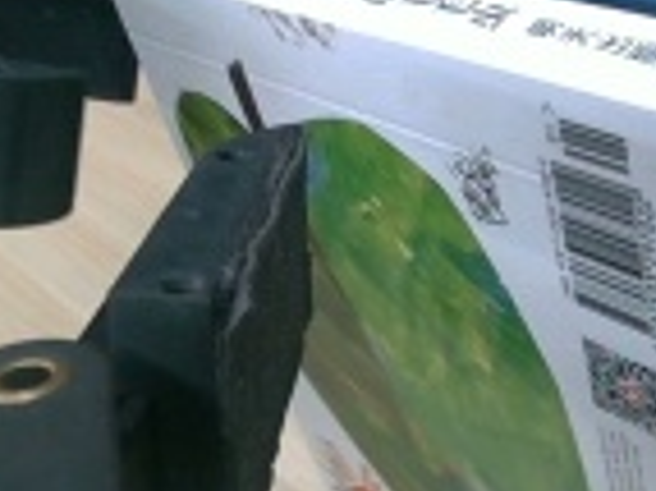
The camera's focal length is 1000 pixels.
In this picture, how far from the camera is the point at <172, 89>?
Roughly 186 mm
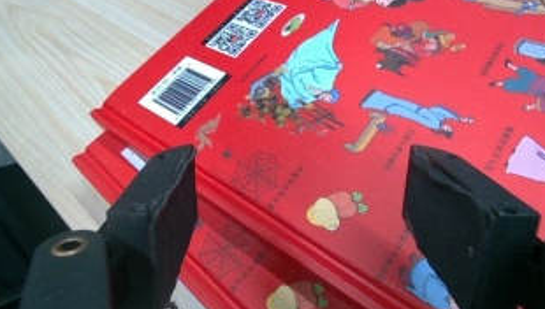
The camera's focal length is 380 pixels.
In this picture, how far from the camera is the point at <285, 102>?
Roughly 157 mm
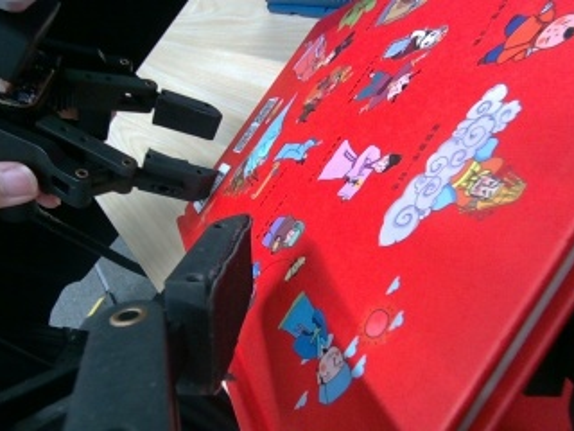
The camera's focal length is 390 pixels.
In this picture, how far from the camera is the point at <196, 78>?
Roughly 384 mm
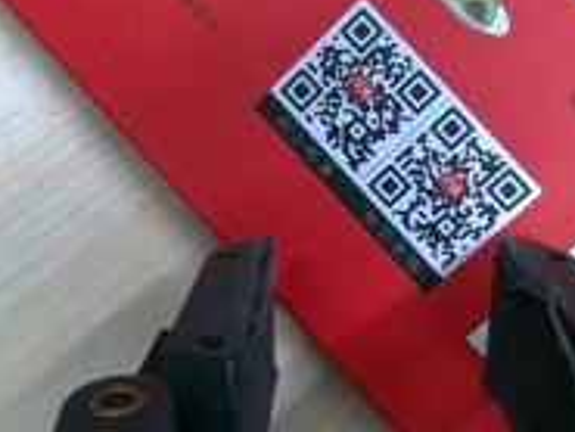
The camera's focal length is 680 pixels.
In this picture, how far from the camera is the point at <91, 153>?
Roughly 126 mm
